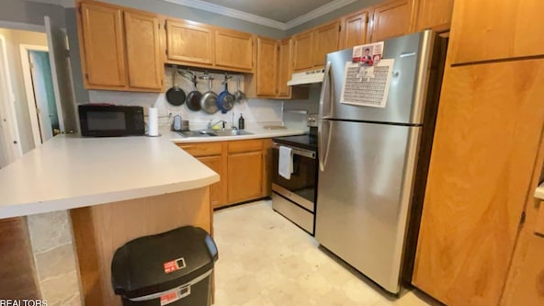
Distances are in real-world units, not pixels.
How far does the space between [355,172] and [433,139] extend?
1.76 feet

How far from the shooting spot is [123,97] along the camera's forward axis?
2764 mm

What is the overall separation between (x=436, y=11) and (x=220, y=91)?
2497 millimetres

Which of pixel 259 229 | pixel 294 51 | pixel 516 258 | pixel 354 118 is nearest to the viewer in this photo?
pixel 516 258

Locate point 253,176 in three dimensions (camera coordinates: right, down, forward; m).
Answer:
(-0.24, 0.31, 3.09)

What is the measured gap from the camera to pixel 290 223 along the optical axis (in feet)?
8.84

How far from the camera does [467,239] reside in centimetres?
140

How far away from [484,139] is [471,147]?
0.07 meters

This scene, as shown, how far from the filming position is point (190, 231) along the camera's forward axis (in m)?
1.05

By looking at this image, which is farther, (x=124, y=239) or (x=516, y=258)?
(x=516, y=258)

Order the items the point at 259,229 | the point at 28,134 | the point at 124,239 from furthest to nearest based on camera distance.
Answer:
the point at 28,134 > the point at 259,229 > the point at 124,239

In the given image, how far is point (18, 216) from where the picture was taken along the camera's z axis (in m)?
0.80

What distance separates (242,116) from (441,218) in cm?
270

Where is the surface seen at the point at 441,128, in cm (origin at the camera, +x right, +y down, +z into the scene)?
(104, -15, 148)

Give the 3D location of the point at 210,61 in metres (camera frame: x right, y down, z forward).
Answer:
(-0.74, -1.11, 2.92)

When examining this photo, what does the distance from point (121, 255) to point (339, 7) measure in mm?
3226

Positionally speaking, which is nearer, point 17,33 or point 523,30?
point 523,30

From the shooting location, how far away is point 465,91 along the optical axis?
1.37 meters

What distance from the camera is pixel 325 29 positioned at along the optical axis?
2.65 meters

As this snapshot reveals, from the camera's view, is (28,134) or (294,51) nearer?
(294,51)

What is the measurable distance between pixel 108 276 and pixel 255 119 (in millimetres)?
2875

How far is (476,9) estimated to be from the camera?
4.26 ft

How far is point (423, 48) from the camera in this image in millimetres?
1393
